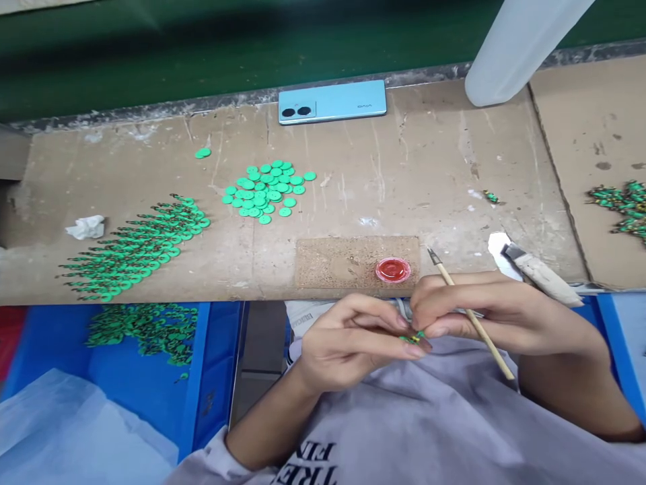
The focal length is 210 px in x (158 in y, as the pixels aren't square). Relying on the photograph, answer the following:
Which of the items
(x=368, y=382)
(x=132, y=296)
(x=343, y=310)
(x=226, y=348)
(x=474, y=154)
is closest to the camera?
(x=343, y=310)

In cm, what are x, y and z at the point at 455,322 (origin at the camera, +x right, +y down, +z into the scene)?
(9.1, 7.2, 13.7)

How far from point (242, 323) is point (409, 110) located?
0.66 metres

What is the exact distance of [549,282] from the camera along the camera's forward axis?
0.714 ft

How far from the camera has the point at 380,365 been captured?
15.7 centimetres

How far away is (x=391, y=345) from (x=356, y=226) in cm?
18.9

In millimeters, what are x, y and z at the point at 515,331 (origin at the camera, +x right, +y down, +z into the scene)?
(128, 78, 130)

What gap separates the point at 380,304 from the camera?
6.34 inches

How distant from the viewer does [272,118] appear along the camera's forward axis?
0.34m

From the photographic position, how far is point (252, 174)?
0.33m

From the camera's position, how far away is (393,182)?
286mm

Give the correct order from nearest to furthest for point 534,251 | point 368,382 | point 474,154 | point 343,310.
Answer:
point 343,310
point 534,251
point 474,154
point 368,382

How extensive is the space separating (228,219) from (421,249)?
27.6 cm

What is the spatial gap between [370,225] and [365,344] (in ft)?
0.62

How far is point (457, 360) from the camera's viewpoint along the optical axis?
11.45 inches

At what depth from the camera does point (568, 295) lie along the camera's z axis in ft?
0.69

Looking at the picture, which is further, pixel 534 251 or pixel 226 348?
pixel 226 348

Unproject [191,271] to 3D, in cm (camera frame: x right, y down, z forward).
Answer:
(-18.8, 5.5, 32.8)

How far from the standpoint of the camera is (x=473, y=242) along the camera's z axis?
0.25 metres

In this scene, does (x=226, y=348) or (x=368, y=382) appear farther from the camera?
(x=226, y=348)

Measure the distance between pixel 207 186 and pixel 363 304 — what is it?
0.33 metres

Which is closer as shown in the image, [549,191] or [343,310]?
[343,310]

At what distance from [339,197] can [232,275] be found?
207 millimetres
